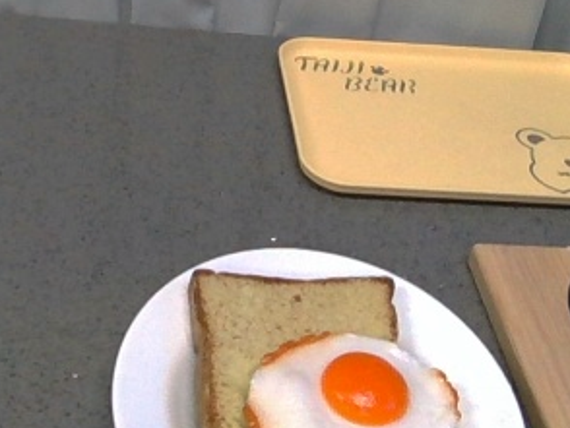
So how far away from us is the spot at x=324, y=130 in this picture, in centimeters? 63.7
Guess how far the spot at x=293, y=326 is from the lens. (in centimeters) 38.3
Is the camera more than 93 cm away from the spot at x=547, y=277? no
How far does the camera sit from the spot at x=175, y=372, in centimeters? 39.4
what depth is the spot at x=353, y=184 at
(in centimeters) 57.0
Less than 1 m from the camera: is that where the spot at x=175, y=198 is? yes
